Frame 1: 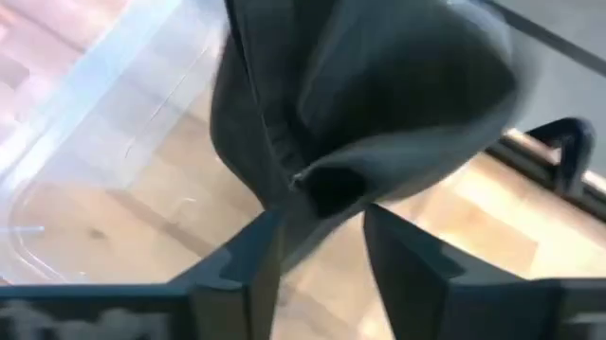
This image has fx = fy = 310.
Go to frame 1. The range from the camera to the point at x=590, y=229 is 0.316 metres.
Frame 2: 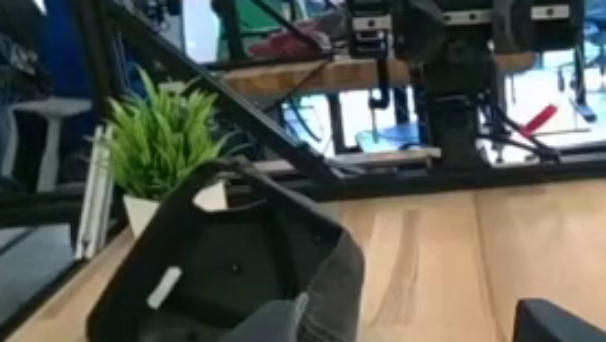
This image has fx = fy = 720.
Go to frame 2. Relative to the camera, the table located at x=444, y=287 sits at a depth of 0.535 metres.
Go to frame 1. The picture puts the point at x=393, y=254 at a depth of 0.081 metres.
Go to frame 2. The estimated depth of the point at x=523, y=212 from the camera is 0.653 metres.
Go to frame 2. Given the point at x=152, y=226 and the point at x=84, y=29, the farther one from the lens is the point at x=84, y=29.
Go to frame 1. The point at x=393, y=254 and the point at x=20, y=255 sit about 0.354 metres from each other.
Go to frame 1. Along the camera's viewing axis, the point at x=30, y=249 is 0.283 metres out.
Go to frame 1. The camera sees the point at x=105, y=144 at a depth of 0.309 metres.
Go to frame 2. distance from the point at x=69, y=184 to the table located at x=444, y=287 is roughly 0.537 metres
